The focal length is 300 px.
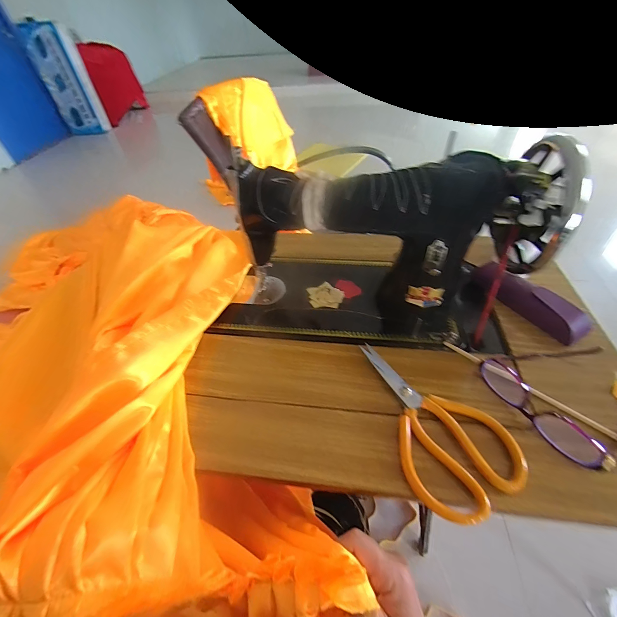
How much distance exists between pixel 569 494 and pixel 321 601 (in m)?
0.241

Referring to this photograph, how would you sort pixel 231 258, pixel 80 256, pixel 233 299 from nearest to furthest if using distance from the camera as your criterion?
pixel 233 299 < pixel 231 258 < pixel 80 256

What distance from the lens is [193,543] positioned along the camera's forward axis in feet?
0.789

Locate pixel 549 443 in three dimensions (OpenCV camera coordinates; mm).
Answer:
(239, 134, 293)

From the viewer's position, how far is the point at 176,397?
12.94 inches

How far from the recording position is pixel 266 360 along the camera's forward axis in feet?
1.253

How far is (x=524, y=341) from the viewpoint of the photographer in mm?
375

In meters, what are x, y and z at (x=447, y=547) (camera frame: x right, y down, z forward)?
(0.358, 0.616, 0.762)

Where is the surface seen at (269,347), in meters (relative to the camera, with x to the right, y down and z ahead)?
(-0.052, 0.052, 0.396)

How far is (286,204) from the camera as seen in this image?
33.2cm

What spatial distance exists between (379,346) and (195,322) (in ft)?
0.788

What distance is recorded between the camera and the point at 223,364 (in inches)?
15.03

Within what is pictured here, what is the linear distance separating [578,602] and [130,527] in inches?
43.97

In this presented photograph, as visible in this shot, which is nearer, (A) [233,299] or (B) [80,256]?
(A) [233,299]

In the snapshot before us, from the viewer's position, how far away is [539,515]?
0.876ft

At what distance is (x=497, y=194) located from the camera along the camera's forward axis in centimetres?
28.2

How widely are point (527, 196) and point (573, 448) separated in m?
0.244

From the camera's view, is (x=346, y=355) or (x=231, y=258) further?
(x=231, y=258)

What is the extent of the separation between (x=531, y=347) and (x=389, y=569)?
0.981ft

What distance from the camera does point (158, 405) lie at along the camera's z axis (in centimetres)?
30.7

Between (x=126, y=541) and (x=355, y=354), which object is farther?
(x=355, y=354)

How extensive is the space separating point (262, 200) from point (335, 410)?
247 mm

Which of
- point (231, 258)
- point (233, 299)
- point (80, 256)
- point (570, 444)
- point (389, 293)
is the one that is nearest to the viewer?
point (570, 444)
